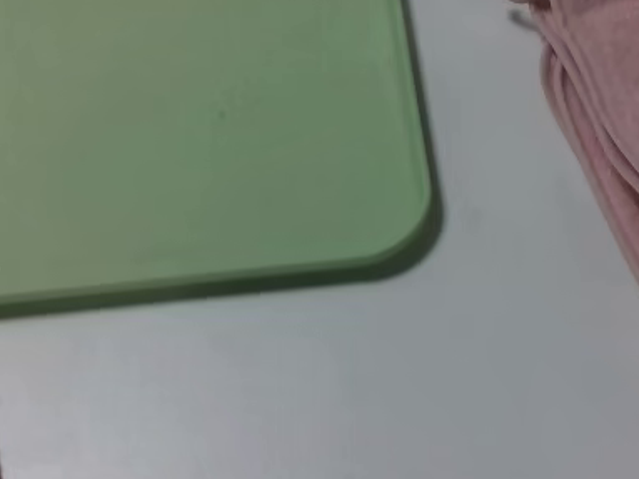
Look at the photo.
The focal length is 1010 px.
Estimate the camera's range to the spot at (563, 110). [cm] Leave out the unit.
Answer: 42.2
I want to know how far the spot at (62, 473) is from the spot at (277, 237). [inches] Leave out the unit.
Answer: 4.6
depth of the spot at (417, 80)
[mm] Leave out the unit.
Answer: 451
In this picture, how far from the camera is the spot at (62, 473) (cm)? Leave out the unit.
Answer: 36.6
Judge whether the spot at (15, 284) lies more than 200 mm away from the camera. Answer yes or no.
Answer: yes
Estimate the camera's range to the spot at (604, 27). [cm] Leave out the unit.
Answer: 42.6
